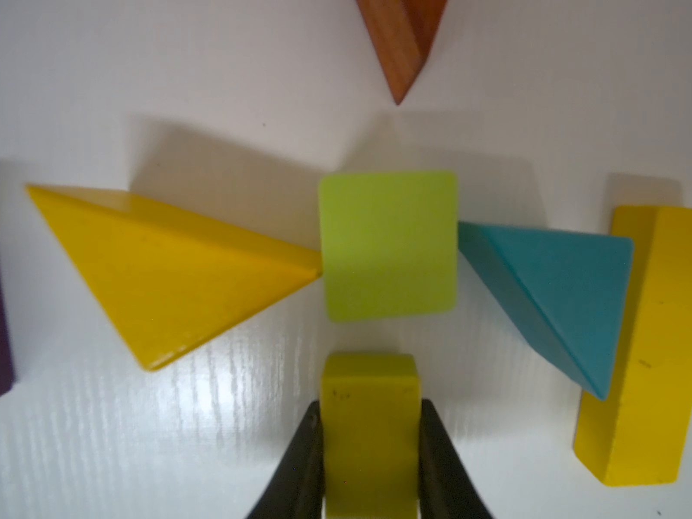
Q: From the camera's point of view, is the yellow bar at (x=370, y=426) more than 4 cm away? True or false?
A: true
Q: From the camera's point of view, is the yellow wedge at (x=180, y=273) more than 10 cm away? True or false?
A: false
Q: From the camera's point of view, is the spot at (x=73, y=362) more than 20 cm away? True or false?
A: false
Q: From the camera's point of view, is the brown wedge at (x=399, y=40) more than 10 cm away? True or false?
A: false
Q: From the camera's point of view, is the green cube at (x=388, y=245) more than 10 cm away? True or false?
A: false
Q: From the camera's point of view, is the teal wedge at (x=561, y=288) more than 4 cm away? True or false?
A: true
